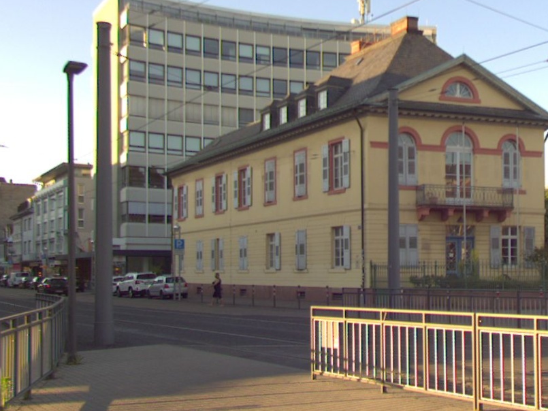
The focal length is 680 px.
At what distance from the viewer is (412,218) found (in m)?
31.2

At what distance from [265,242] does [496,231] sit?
1367 centimetres

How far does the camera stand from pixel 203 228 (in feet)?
157

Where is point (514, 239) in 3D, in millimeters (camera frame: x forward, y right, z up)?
(32275, 11862, -1590)

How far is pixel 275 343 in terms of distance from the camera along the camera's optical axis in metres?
14.3

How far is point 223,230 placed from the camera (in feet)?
147

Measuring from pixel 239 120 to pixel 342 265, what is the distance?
3913cm

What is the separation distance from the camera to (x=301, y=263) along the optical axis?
35.7 m

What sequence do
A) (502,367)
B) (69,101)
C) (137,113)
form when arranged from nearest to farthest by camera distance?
(502,367)
(69,101)
(137,113)

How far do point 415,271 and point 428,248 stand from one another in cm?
125

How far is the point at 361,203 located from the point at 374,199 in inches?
27.3

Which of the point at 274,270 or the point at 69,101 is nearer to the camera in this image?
the point at 69,101

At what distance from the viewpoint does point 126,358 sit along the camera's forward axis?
1164cm

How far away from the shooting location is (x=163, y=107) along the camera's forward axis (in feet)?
221

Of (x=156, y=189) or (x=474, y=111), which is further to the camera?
(x=156, y=189)

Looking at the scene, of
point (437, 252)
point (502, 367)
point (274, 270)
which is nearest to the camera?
point (502, 367)

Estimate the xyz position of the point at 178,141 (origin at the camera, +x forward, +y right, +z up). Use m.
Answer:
(67.83, -8.87, 5.90)

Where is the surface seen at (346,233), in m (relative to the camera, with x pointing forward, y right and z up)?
(32.16, 3.47, -1.28)

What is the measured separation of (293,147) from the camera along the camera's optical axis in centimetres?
3719

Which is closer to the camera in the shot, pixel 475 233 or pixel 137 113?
pixel 475 233

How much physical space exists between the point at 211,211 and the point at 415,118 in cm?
1916

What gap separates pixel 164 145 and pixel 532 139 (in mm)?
41230

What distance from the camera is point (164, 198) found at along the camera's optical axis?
6650cm
